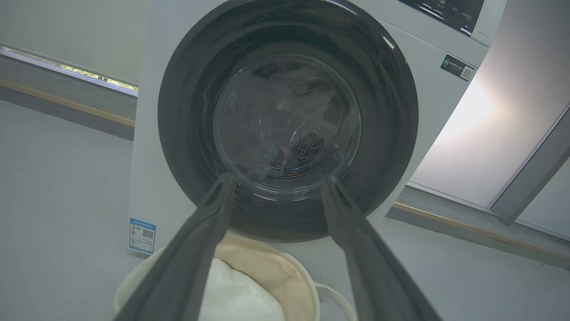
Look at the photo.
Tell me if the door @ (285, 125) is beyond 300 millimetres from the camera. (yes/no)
yes
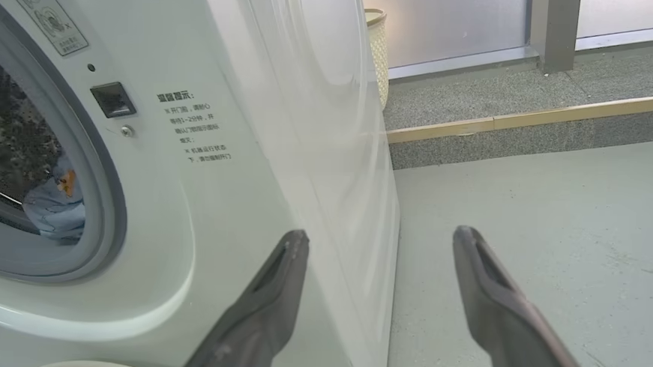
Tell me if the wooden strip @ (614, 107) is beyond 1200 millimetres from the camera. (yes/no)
no
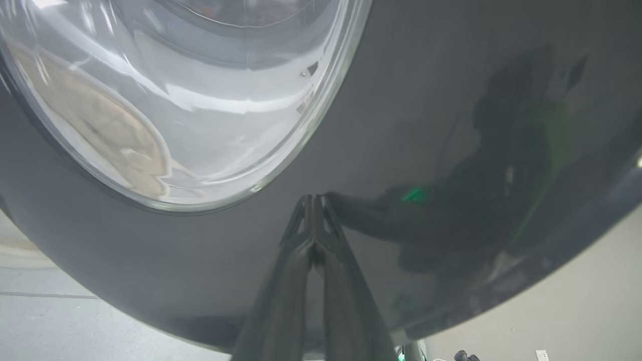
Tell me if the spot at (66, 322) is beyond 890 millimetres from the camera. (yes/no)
no
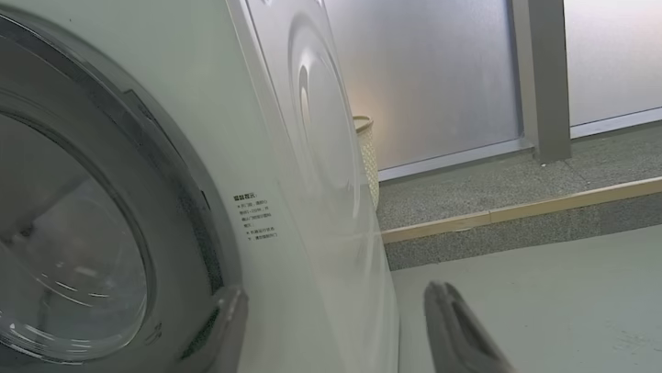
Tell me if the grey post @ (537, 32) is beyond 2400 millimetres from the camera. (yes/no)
no
